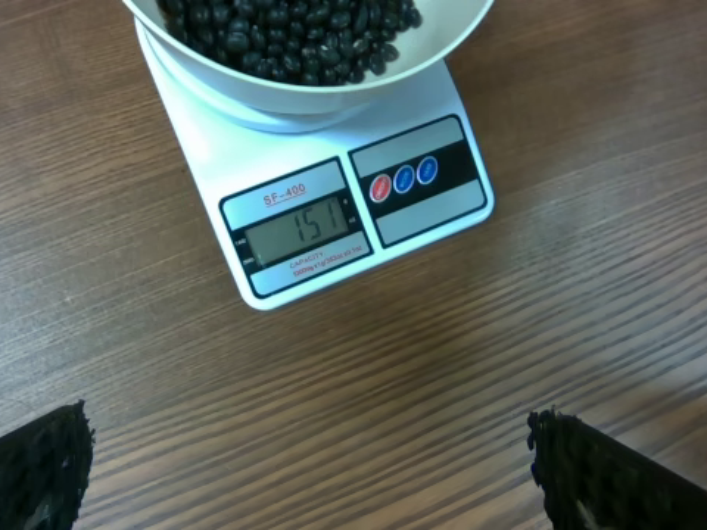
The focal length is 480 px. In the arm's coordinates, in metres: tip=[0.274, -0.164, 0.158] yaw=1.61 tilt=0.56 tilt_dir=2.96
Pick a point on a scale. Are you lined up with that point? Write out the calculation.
Scale: pixel (419, 205)
Spot straight below the gripper: (280, 356)
Offset right in the picture ≈ 0.073 m
Offset up in the picture ≈ 0.083 m
Picture right, in the arm's axes = (cos(yaw), sin(yaw)) = (cos(1.61), sin(1.61)) = (-0.039, 0.999)
Picture up, in the arm's axes = (-sin(yaw), cos(yaw)) = (-0.999, -0.039)
Move = offset right × picture right + offset up × picture up = 0.073 × (-0.039, 0.999) + 0.083 × (-0.999, -0.039) = (-0.086, 0.070) m
New position = tip + move = (0.274, -0.164) + (-0.086, 0.070) = (0.188, -0.094) m
Length of the move = √((-0.086)² + 0.070²) = 0.111 m
Lined up (within 0.02 m)? 0.111 ≥ 0.02, so no
